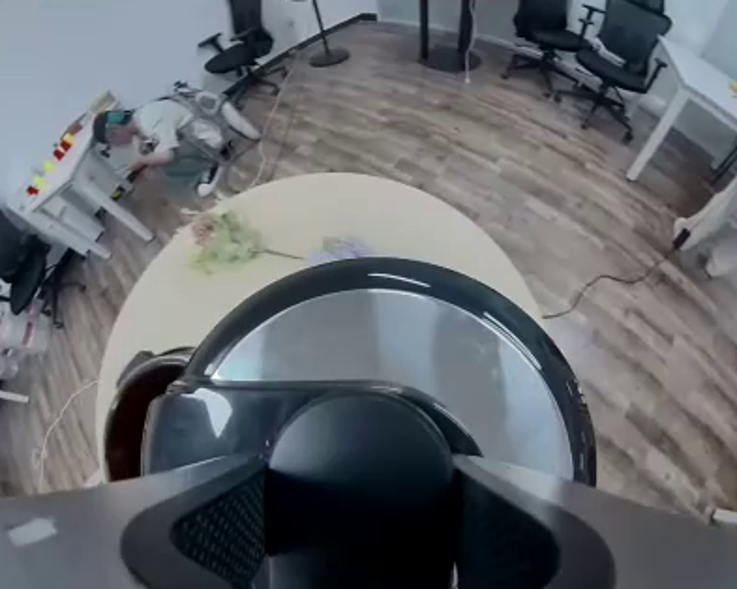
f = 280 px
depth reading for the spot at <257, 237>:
2.0 ft
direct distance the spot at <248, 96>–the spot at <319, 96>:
2.7 ft
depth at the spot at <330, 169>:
5.7 ft
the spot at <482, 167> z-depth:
5.2 ft
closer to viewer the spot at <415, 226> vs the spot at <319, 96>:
the spot at <415, 226>
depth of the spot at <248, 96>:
7.9 ft
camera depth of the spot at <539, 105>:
6.0 ft
